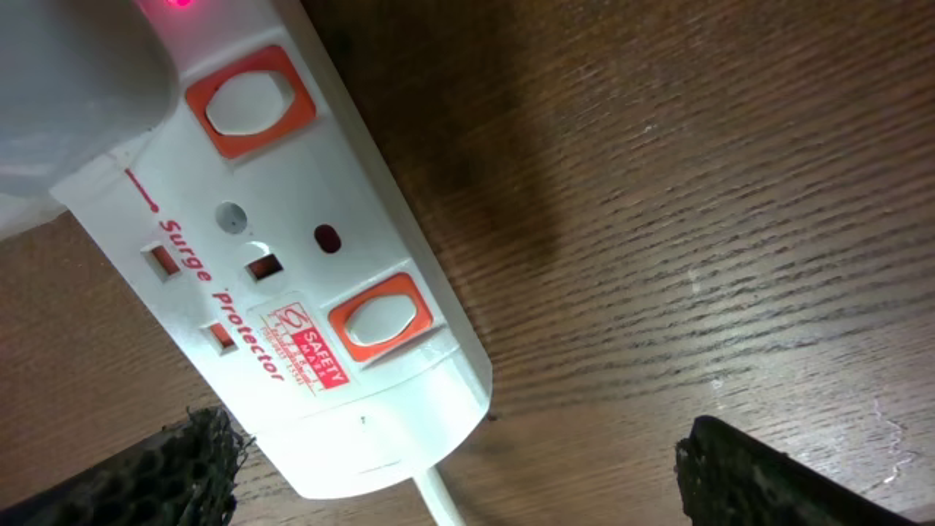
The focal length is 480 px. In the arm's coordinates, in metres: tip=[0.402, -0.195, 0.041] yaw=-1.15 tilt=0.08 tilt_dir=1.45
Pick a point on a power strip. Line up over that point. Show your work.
Power strip: pixel (244, 214)
Spot straight below the gripper: (471, 352)
Offset right in the picture ≈ -0.050 m
Offset up in the picture ≈ 0.039 m
Picture right, in the arm's axes = (cos(yaw), sin(yaw)) = (cos(-1.15), sin(-1.15)) = (0.408, -0.913)
Picture up, in the arm's axes = (-sin(yaw), cos(yaw)) = (0.913, 0.408)
Move = offset right × picture right + offset up × picture up = -0.050 × (0.408, -0.913) + 0.039 × (0.913, 0.408) = (0.015, 0.062) m
Goal = tip + move = (0.402, -0.195) + (0.015, 0.062) = (0.417, -0.133) m
Distance to move = √(0.015² + 0.062²) = 0.064 m
Lined up before the move (within 0.02 m)? 0.064 ≥ 0.02, so no
